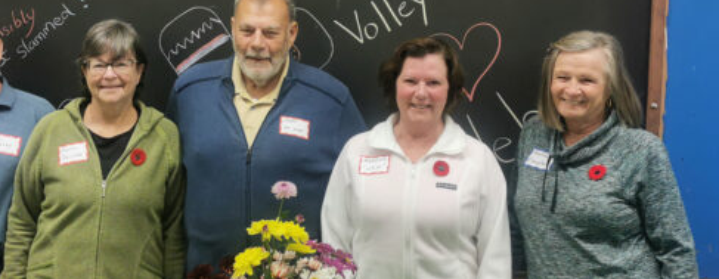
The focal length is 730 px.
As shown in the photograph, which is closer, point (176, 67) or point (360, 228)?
point (360, 228)

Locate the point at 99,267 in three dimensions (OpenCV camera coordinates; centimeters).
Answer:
(-77, 38, 209)

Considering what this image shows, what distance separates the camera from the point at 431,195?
6.73ft

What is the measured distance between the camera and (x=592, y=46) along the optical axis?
7.00 ft

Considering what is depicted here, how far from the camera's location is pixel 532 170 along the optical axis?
2.19 metres

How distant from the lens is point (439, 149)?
2.07 meters

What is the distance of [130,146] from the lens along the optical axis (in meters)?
2.10

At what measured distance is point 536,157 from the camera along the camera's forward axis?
2192mm

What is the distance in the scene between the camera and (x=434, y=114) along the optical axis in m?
2.09

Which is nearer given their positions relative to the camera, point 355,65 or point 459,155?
point 459,155

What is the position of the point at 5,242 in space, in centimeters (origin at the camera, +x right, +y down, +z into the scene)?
(-111, 32, 218)

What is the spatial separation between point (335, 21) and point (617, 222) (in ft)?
3.75

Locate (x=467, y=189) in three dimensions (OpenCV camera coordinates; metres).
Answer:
(0.29, 0.14, 2.06)

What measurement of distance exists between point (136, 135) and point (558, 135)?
1241mm

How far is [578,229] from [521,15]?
2.74 feet

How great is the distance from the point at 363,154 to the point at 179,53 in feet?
2.98

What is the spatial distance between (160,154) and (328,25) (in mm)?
805

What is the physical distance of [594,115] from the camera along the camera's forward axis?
7.11 feet

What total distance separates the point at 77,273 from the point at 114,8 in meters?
1.02

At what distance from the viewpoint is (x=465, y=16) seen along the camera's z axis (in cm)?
260

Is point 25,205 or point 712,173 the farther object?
point 712,173
